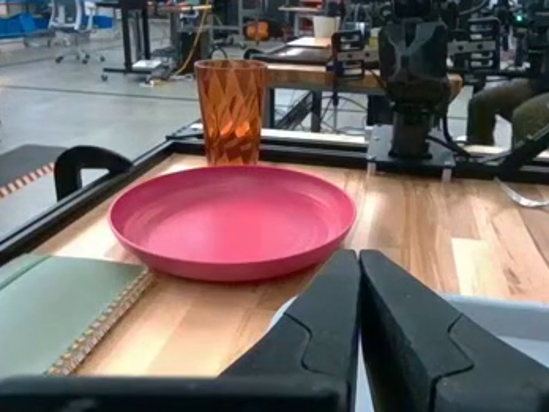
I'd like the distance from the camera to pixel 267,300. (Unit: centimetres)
Approx. 43.2 centimetres

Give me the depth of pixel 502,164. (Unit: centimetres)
Approx. 70.2 centimetres

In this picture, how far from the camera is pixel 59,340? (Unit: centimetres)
Approx. 36.9 centimetres

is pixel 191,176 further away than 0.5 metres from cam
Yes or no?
Yes

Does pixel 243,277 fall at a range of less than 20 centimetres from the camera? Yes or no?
No

